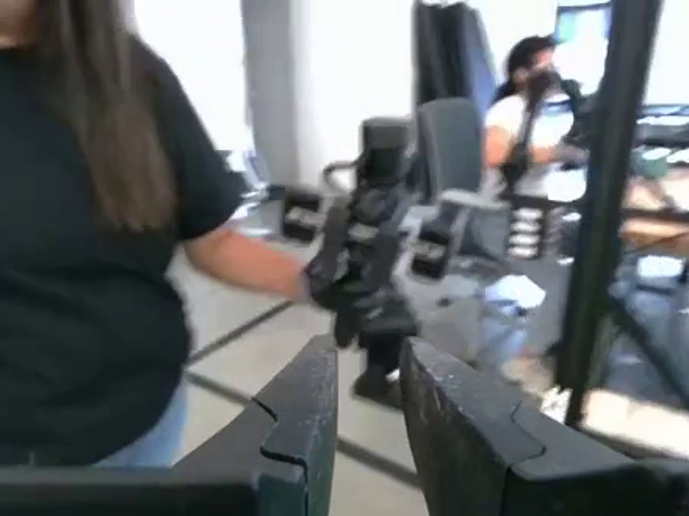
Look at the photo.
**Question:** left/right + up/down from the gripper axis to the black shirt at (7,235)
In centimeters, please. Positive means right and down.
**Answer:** (-28.8, 6.1)

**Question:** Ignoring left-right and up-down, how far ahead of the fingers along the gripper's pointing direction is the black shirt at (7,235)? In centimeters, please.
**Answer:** 32.1

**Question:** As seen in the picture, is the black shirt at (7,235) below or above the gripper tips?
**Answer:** above

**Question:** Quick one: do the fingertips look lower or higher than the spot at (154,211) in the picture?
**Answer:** lower

